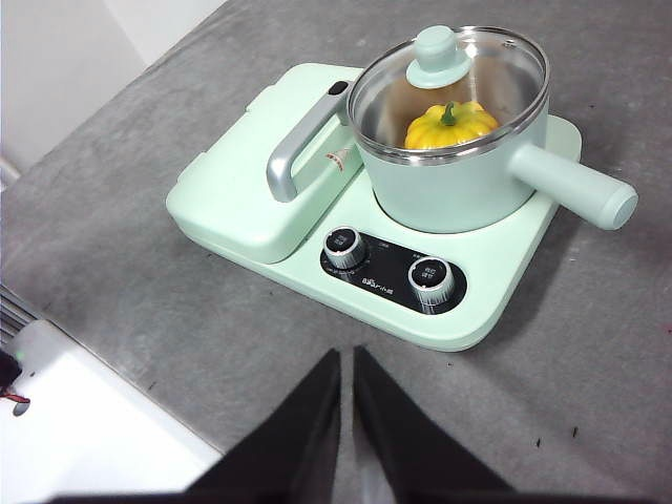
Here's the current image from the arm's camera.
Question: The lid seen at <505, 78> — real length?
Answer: ~15.5 centimeters

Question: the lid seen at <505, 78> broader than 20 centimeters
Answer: no

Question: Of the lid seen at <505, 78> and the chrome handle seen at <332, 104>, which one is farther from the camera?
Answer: the chrome handle

